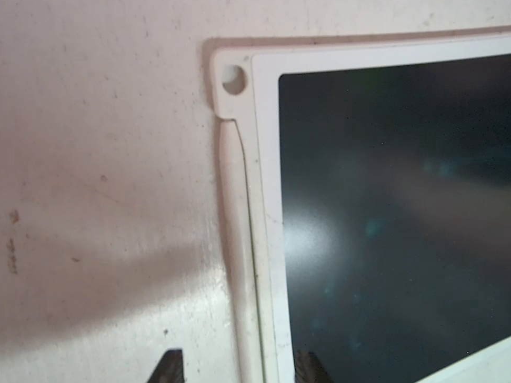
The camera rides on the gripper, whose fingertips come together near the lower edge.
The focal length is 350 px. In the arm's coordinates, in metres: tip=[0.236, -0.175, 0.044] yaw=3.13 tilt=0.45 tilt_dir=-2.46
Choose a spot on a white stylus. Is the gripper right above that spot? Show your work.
White stylus: at (238, 244)
Where the gripper would land: (202, 307)
Error right in the picture ~ 0.013 m
Error up in the picture ~ 0.021 m
Picture right, in the arm's axes = (cos(yaw), sin(yaw)) = (cos(3.13), sin(3.13)) = (-1.000, 0.012)
Picture up, in the arm's axes = (-sin(yaw), cos(yaw)) = (-0.012, -1.000)
Move = error right * picture right + error up * picture up = 0.013 * (-1.000, 0.012) + 0.021 * (-0.012, -1.000) = (-0.013, -0.021) m
Goal = tip + move = (0.236, -0.175) + (-0.013, -0.021) = (0.223, -0.196) m
Length of the move = sqrt((-0.013)**2 + (-0.021)**2) = 0.025 m
Lined up (within 0.02 m)? 0.025 >= 0.02, so no
